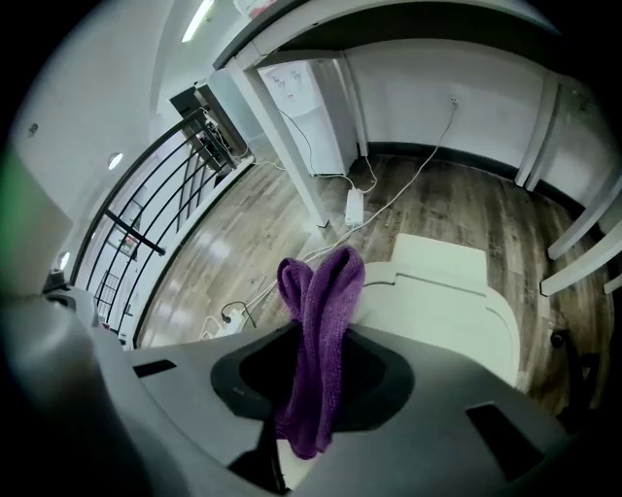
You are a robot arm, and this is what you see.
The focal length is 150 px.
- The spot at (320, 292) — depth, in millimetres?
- I'd say 90 millimetres.
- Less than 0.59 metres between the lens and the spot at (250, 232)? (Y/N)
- N
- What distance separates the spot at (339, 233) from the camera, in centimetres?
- I'd say 68.9 centimetres.
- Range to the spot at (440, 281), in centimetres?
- 10.7 centimetres, roughly.
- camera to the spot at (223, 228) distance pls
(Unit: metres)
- Estimated at 1.171 metres.
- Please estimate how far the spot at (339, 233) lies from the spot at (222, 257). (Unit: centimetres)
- Best guess: 83.1 centimetres.
